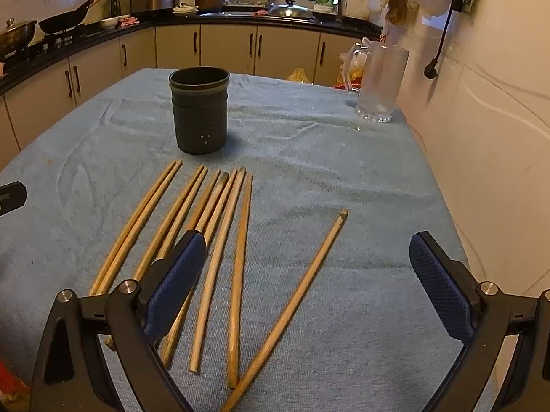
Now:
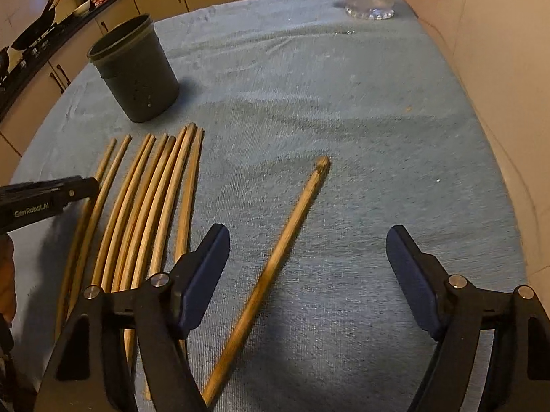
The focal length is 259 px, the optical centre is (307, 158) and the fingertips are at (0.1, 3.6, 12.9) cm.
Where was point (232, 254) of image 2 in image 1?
[280, 260]
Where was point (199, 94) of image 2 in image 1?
[244, 147]
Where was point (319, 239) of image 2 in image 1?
[342, 257]
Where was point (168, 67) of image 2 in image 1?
[225, 118]
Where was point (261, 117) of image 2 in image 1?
[298, 176]
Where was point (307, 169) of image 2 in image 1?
[333, 215]
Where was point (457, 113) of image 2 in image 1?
[430, 195]
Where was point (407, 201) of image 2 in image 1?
[396, 243]
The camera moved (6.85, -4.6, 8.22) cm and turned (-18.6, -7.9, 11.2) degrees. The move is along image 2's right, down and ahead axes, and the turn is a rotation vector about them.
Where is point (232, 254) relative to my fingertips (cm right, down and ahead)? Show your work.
Same point in image 1: (280, 260)
Lens distortion: small
Without the rotation = (280, 260) rotated by (18.6, 7.9, -11.2) degrees = (328, 171)
Shift in x = 328 - 232 = 96 px
Pixels from centre = 328 - 307 = 21 px
Depth = (focal length * move right - pixels from centre * move ahead) / shift = (259 * 6.85 - 21 * 8.22) / 96 = (1774.15 - 172.62) / 96 = 1601.53 / 96 = 16.7 cm
Right of the camera: about -5.3 cm
Down from the camera: about 6.7 cm
From the fingertips = (right, down, depth) - fingertips = (-5.3, 6.7, 16.7) - (0.1, 3.6, 12.9) = (-5.4, 3.1, 3.8) cm
Would closing now pinch that exact spot? no
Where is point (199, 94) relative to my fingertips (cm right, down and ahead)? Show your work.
Same point in image 1: (244, 147)
Lens distortion: too large to triangulate
Depth by eye: about 26.3 cm
Right of the camera: about -12.0 cm
Down from the camera: about -7.2 cm
From the fingertips = (right, down, depth) - fingertips = (-12.0, -7.2, 26.3) - (0.1, 3.6, 12.9) = (-12.1, -10.8, 13.4) cm
Would closing now pinch that exact spot? no
